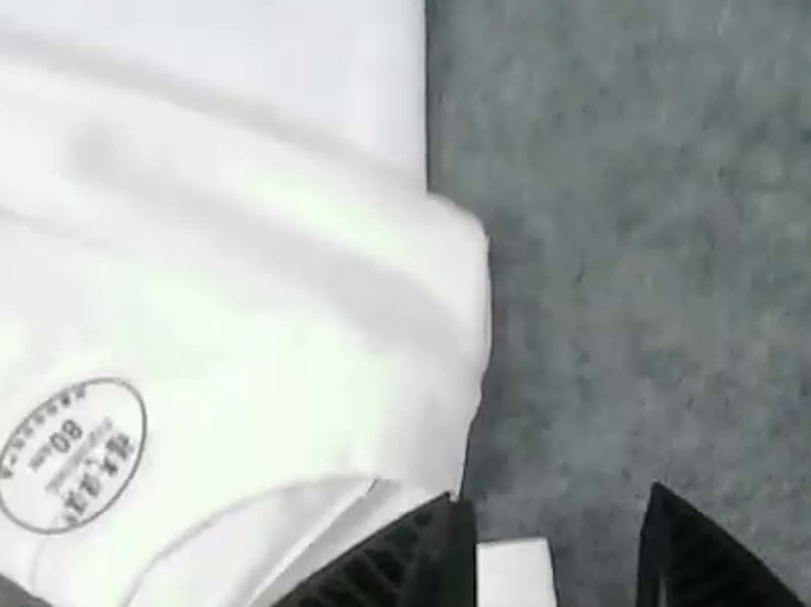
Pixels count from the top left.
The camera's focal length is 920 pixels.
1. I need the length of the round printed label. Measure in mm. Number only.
40
